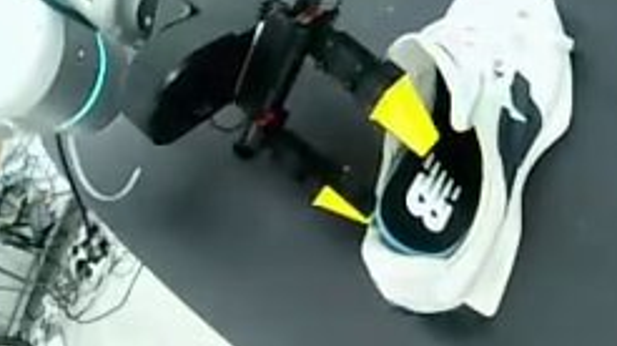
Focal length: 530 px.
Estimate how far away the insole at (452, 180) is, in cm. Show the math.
Physical size ≈ 5.6 cm
Opposite edges: (402, 155), (480, 195)
Size in pixels = sqrt((480 - 402)^2 + (195 - 155)^2) = 88 px
Depth = focal length * physical size / size in pixels = 530 * 5.6 / 88 = 33.7 cm
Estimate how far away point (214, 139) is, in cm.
54.5
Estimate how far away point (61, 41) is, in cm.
32.5
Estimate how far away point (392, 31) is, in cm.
49.3
